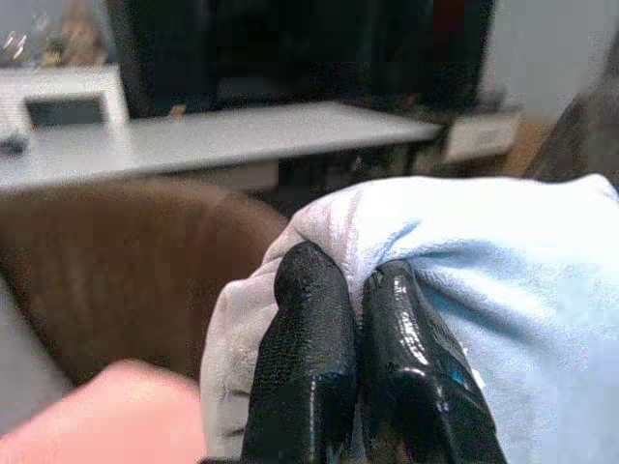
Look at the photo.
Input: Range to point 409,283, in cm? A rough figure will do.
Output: 8 centimeters from the camera.
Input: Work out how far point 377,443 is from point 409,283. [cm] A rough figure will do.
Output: Roughly 3 centimeters in a straight line.
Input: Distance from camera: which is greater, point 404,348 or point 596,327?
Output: Point 596,327 is farther.
